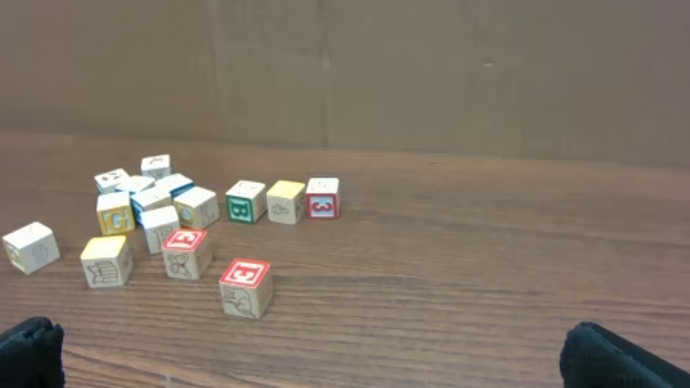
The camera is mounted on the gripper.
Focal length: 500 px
**Question:** What distance along the pointing axis separates the jaws from the red-faced cube at (324, 186) (m)? No need to be exact.
**Answer:** Along the gripper's pointing direction, the red-faced cube at (324, 186) lies ahead of the fingertips by 0.37 metres.

**Question:** How far from the camera would you say the green-faced cube at (246, 195) is (m)? No need to be exact.
**Answer:** From the lens, the green-faced cube at (246, 195) is about 0.49 metres away.

**Question:** Which direction and how far sideways to align the fingertips with the green-faced cube at (246, 195) (m)? No need to be exact.
**Answer:** In the left-right direction, the green-faced cube at (246, 195) is displaced from the claw by 0.08 metres to the left.

